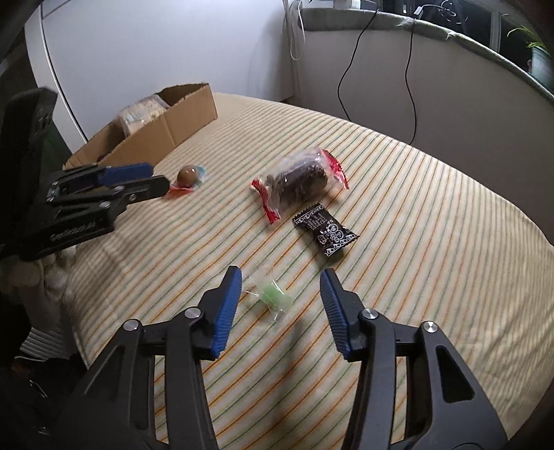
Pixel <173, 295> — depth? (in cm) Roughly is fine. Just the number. 14
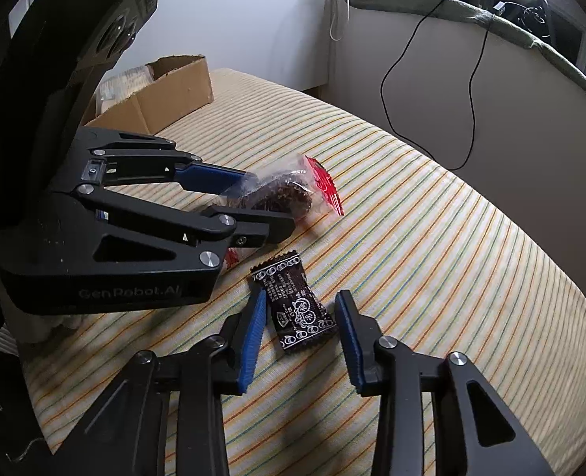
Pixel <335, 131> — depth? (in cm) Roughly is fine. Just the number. 21
